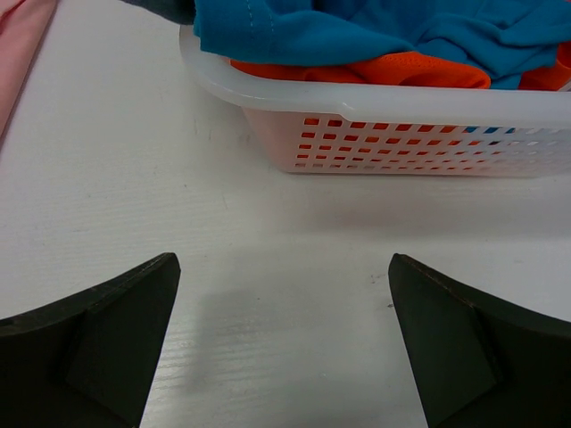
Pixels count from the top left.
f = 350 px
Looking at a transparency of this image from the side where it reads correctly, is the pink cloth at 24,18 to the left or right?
left

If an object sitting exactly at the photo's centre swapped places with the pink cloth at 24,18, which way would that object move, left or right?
left

